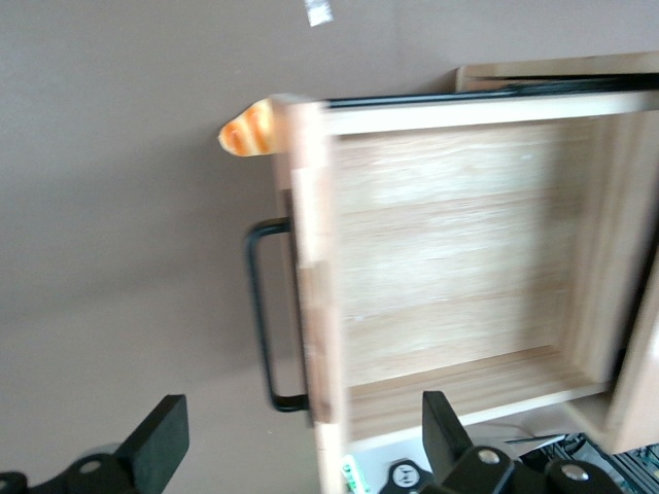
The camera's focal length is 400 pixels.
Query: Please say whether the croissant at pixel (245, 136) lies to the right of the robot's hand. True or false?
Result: False
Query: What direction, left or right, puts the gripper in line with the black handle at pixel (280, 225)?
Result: left
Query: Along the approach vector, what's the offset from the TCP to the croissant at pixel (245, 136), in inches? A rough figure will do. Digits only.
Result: 13
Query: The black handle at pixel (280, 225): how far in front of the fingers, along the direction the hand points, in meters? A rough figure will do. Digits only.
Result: 0.12
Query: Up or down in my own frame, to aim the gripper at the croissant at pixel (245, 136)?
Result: up
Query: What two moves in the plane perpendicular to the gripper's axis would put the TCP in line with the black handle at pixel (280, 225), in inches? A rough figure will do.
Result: left 1, up 2
